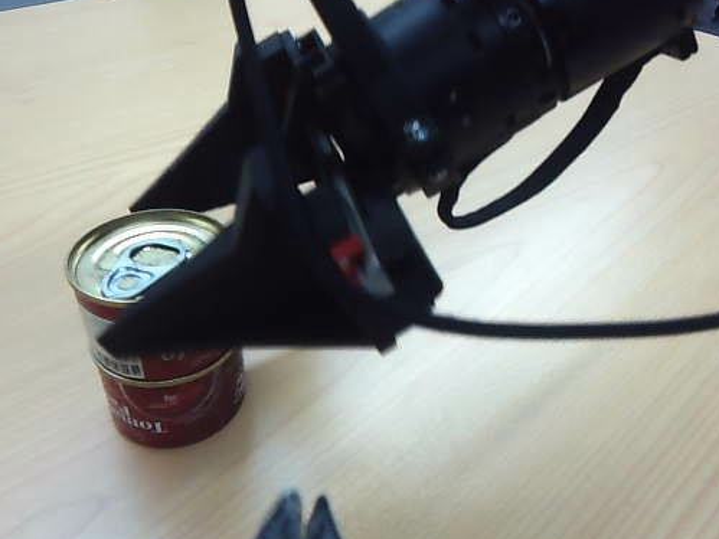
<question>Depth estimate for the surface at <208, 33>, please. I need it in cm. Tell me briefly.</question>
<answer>Somewhere near 62.8 cm.</answer>
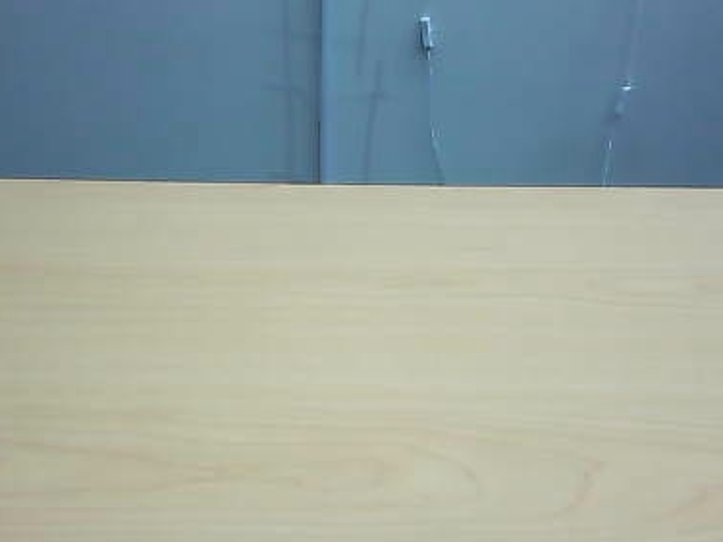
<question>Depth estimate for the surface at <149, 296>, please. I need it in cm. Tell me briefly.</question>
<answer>Somewhere near 54.2 cm.</answer>
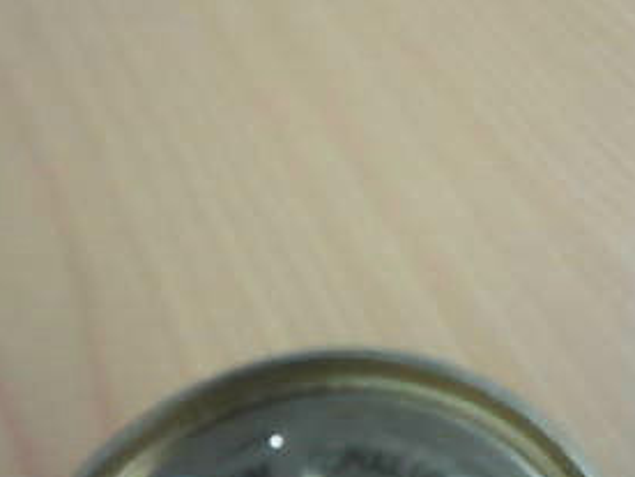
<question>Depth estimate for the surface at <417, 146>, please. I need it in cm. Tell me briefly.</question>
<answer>Somewhere near 22.7 cm.</answer>
